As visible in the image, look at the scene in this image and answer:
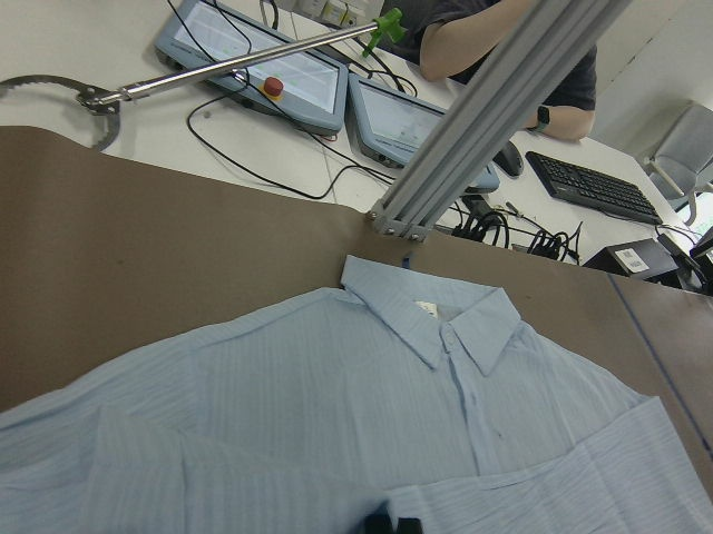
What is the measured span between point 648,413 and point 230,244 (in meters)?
0.517

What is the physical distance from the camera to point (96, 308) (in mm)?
357

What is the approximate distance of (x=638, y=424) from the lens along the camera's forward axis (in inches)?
23.03

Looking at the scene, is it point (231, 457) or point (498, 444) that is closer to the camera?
point (231, 457)

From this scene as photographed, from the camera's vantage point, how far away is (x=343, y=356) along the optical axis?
43.8 cm

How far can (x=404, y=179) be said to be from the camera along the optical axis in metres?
0.526

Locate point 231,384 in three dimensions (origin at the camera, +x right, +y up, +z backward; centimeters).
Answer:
(-9.0, -8.2, -37.1)

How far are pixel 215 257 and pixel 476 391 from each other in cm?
26.9

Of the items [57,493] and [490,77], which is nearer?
[57,493]

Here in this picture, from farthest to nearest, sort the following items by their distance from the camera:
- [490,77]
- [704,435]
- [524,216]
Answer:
[524,216]
[704,435]
[490,77]

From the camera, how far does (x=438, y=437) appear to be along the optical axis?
43.3 cm

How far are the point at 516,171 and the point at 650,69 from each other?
1466mm

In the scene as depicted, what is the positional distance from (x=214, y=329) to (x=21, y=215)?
16.0 centimetres

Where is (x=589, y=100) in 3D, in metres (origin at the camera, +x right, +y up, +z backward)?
(0.641, 0.468, -1.426)

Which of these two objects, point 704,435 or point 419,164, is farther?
point 704,435

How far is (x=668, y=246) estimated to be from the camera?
3.783 feet

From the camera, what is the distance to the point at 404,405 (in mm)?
437

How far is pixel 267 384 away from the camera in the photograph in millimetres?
386

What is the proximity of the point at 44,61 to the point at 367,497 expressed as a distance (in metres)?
0.660

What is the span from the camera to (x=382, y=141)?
33.87 inches

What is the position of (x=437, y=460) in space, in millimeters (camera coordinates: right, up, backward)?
(65, -154, -419)

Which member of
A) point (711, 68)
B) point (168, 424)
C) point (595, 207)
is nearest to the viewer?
point (168, 424)

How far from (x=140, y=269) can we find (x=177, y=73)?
1.278ft
